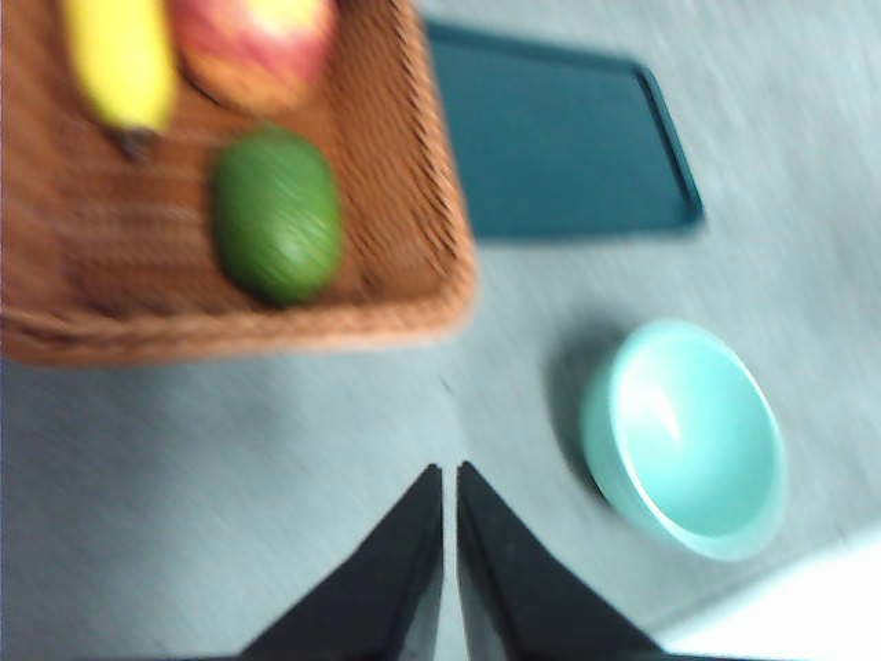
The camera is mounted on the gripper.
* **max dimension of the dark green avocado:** 8.1 centimetres
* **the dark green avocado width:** 5.5 centimetres
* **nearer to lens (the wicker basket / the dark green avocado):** the dark green avocado
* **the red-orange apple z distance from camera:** 27.5 centimetres
